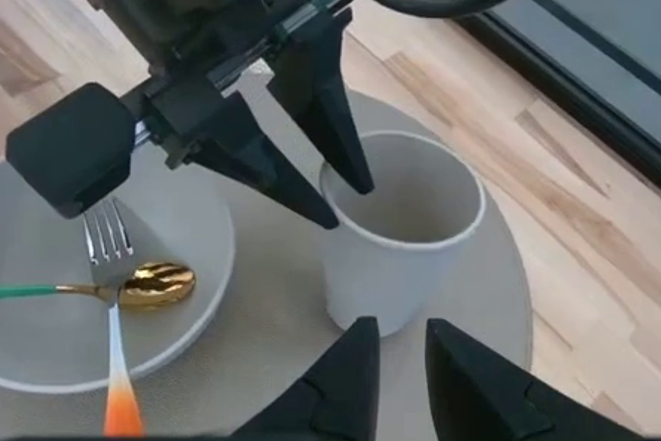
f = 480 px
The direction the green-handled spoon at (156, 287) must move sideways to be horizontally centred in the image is right.
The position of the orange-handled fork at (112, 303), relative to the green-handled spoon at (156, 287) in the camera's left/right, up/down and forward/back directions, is 2.4 cm to the left, 0.9 cm down and 0.6 cm back.
